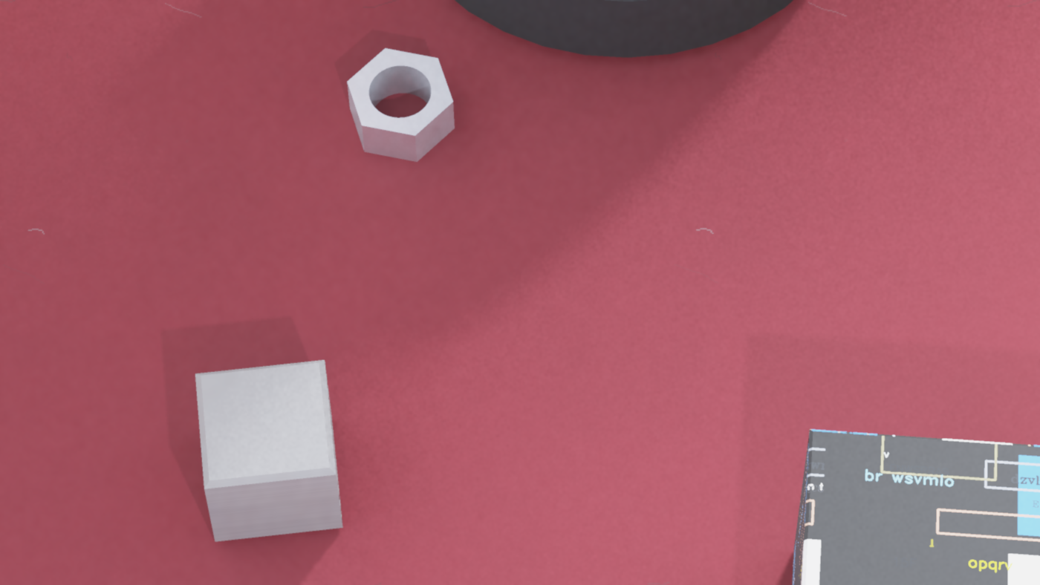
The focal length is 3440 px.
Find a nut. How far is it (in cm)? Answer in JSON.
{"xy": [400, 79], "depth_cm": 94.1}
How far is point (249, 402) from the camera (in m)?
0.862
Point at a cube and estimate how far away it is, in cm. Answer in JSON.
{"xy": [268, 450], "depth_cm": 85.5}
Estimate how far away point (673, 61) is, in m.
0.951
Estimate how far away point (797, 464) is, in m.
0.888
